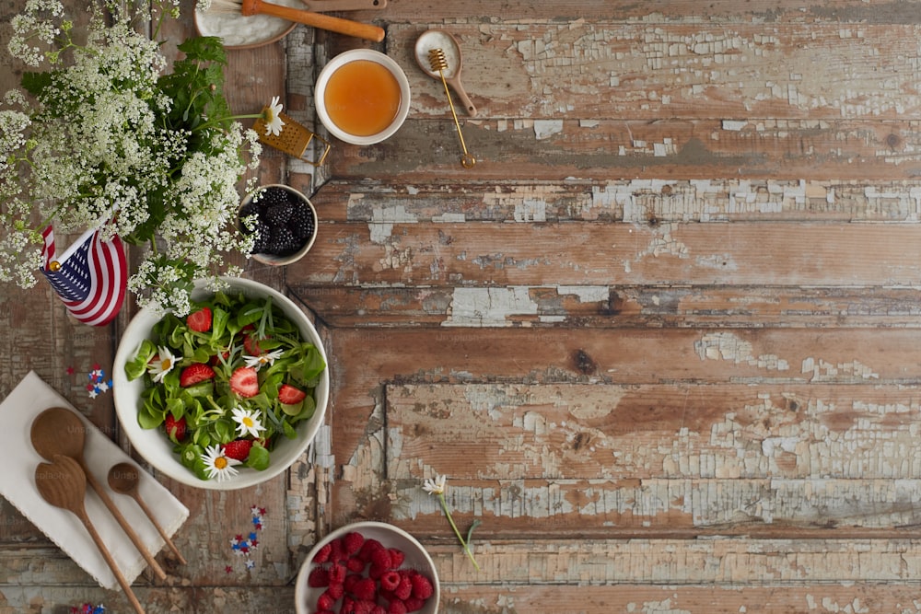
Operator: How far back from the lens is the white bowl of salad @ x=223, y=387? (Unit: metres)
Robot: That's 0.959m.
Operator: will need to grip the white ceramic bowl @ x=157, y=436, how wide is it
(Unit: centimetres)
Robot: Around 19.9cm across.
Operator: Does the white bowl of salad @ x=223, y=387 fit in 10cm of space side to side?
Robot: no
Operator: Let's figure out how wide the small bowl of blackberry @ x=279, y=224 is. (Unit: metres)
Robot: Around 0.079m, I'd say.
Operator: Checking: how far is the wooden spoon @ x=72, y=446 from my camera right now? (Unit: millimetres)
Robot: About 999mm.
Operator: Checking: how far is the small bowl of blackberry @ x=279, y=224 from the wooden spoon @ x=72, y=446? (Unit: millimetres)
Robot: Approximately 306mm.
